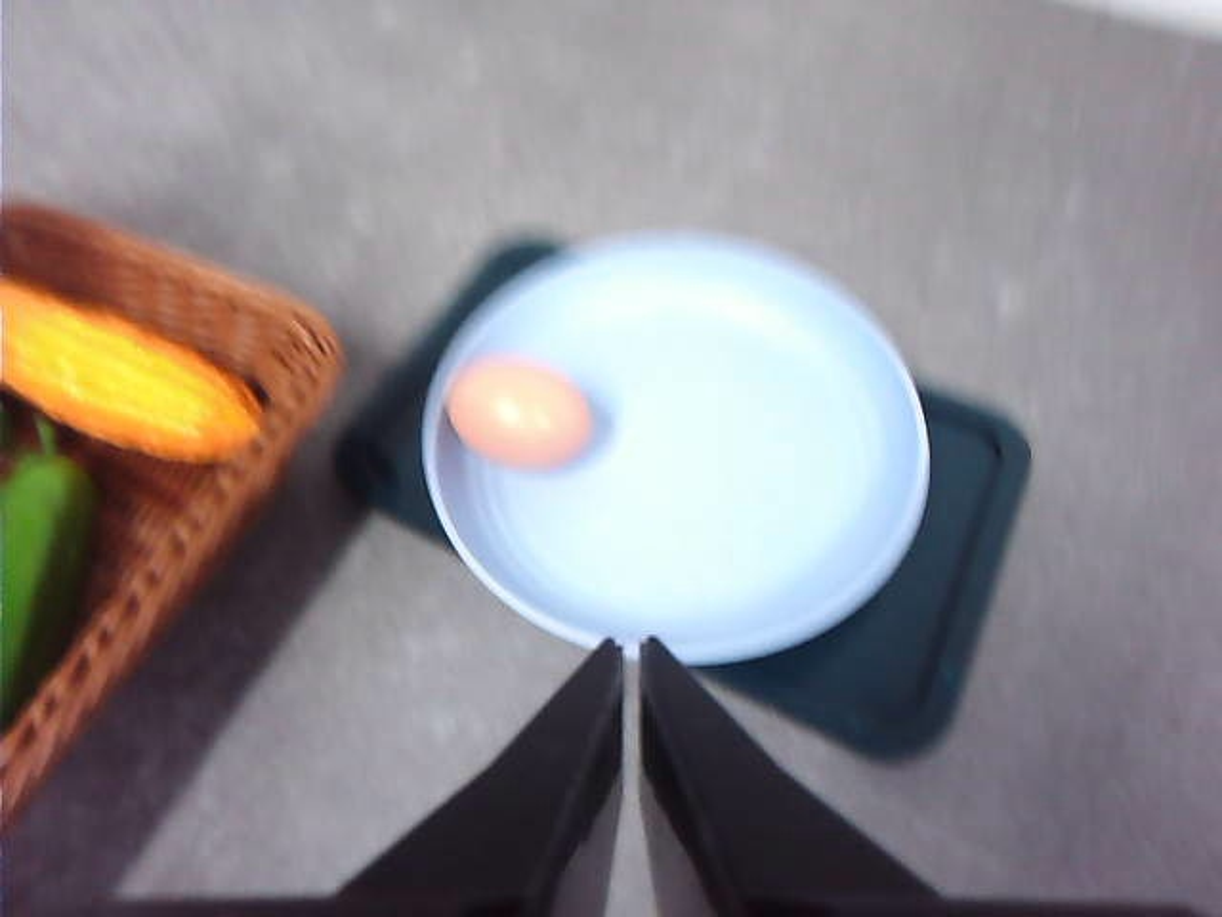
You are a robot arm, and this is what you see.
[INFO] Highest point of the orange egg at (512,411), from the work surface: 4.7 centimeters.
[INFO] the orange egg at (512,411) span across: 5.9 centimeters.
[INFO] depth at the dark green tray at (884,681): 32.0 centimeters.
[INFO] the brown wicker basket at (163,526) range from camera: 34.6 centimeters.
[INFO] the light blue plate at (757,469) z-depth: 36.2 centimeters.
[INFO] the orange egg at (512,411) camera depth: 33.9 centimeters.
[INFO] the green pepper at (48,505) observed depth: 31.3 centimeters.
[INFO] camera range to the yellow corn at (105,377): 33.0 centimeters.
